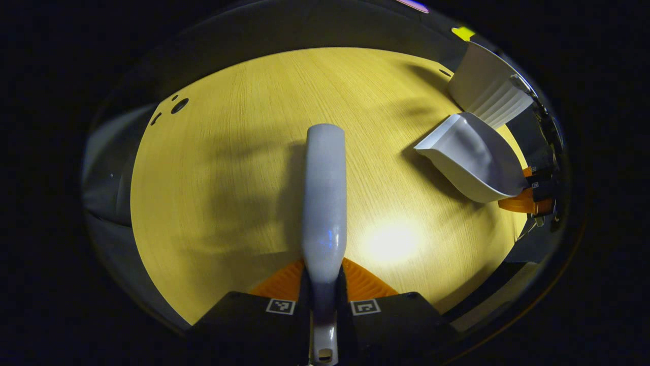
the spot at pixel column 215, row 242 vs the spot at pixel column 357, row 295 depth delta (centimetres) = 6.2
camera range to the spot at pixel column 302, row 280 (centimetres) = 9.2
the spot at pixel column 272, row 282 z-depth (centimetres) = 8.7
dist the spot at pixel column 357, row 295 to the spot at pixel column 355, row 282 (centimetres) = 1.4
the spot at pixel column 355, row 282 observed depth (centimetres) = 9.1
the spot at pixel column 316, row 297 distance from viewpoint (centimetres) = 8.9
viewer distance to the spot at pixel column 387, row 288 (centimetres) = 8.0
